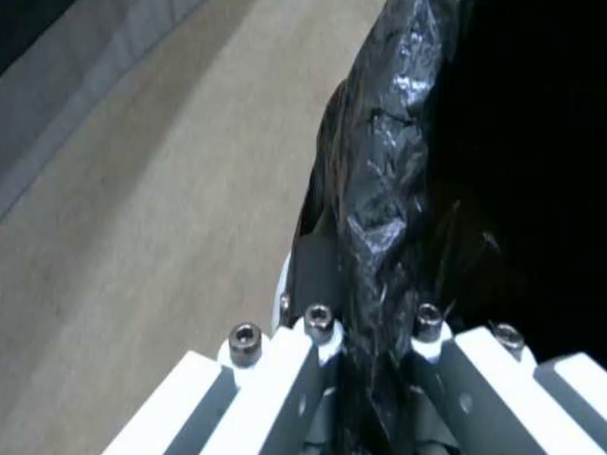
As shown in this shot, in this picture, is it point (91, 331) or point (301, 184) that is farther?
point (301, 184)

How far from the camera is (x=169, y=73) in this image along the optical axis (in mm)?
677

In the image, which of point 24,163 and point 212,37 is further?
point 212,37

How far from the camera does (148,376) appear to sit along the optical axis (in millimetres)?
443

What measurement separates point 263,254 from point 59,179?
0.306 metres

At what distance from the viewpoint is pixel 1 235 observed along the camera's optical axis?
0.494 meters

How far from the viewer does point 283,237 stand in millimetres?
543

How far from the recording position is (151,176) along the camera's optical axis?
0.578m

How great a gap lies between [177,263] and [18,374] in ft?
0.644

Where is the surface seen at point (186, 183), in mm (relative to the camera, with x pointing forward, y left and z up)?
(578, 180, 50)

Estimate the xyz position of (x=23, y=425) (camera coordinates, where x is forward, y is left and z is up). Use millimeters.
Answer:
(406, 303, -161)

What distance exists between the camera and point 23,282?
0.472 meters

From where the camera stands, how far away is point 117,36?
60.6 cm

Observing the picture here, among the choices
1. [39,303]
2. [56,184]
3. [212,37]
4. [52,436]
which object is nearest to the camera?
[52,436]

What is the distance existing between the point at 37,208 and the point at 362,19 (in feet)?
2.054

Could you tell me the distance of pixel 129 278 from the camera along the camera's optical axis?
49.9 centimetres

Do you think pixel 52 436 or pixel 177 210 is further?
pixel 177 210

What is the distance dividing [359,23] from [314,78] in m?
0.161

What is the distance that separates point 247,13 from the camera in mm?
755

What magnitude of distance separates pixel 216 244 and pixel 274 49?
33.5cm

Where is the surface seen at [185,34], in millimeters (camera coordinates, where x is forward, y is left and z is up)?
(720, 226, 278)

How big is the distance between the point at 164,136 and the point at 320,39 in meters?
0.331

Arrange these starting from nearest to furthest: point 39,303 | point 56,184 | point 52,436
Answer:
1. point 52,436
2. point 39,303
3. point 56,184
